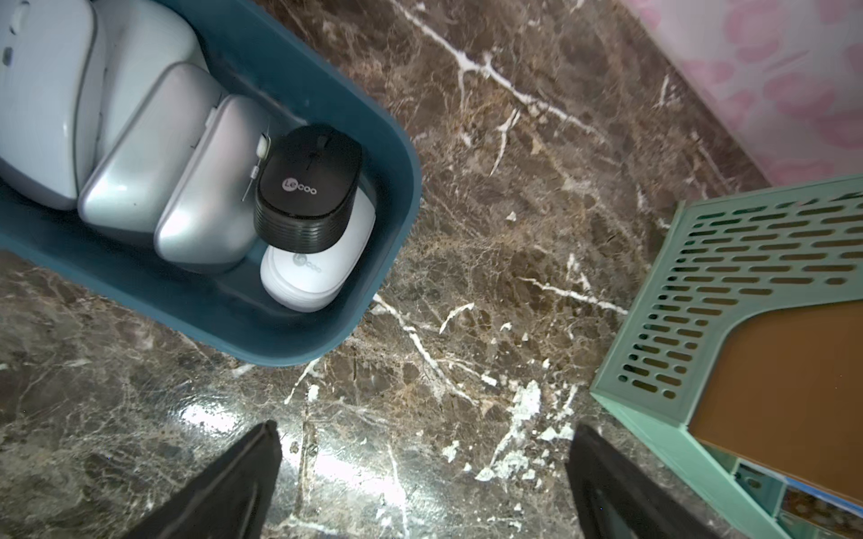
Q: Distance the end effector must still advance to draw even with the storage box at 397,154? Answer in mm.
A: The storage box at 397,154 is 165 millimeters ahead.
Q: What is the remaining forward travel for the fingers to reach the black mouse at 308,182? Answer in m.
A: That'd be 0.135 meters.
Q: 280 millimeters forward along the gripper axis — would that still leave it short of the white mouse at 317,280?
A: no
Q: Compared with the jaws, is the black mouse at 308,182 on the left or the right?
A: Confirmed: left.
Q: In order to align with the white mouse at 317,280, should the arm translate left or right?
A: I'm going with left.
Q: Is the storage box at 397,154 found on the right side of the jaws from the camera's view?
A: no
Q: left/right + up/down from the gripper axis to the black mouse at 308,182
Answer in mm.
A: Go 73 millimeters to the left and 46 millimeters up.
